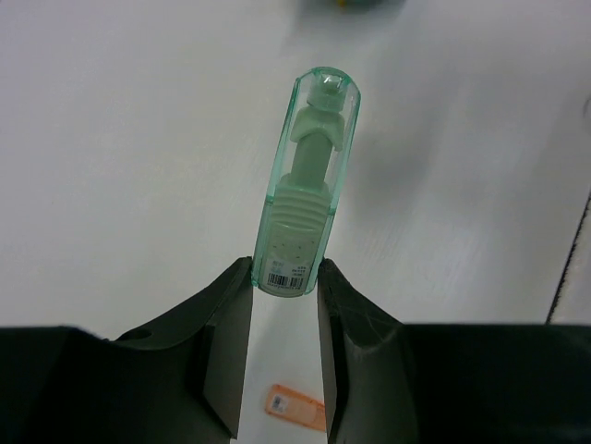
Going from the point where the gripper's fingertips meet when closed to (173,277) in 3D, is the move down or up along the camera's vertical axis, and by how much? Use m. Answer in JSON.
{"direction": "down", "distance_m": 0.037}

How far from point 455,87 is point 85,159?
41.5 cm

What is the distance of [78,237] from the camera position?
378mm

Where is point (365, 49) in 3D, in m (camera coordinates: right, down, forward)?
(0.075, -0.195, 0.407)

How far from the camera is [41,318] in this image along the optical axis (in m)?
0.366

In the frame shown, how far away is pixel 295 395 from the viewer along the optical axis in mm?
346

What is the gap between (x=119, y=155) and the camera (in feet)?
1.282

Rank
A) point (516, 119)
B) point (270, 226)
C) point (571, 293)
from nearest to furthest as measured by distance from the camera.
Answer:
point (270, 226) → point (571, 293) → point (516, 119)

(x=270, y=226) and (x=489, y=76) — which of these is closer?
(x=270, y=226)

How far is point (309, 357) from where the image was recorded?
14.12 inches

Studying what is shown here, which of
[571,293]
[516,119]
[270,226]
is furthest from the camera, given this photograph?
[516,119]

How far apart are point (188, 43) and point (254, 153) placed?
0.501ft

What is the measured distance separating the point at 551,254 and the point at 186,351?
41.8 cm

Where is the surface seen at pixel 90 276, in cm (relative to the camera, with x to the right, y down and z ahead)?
(-21.6, 5.5, 37.2)

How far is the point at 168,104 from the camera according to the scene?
0.399 m

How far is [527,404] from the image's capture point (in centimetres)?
3.0

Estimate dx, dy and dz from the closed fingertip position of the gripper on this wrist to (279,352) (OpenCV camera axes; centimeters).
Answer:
(-1.3, 11.1, 21.0)

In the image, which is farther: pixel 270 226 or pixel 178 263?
pixel 178 263

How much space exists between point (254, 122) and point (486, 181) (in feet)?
0.844

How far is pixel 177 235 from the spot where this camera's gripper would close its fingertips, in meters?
0.258

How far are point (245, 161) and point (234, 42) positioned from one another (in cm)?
14.2

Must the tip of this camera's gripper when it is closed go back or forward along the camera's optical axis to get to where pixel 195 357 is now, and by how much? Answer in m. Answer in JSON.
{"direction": "back", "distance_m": 0.082}

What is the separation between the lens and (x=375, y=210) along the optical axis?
14.96 inches

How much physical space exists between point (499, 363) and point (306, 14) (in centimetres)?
45.8

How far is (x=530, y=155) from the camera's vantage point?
388 mm

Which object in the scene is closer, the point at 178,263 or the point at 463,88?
the point at 178,263

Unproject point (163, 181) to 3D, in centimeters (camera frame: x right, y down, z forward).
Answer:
(-14.4, -4.3, 38.6)
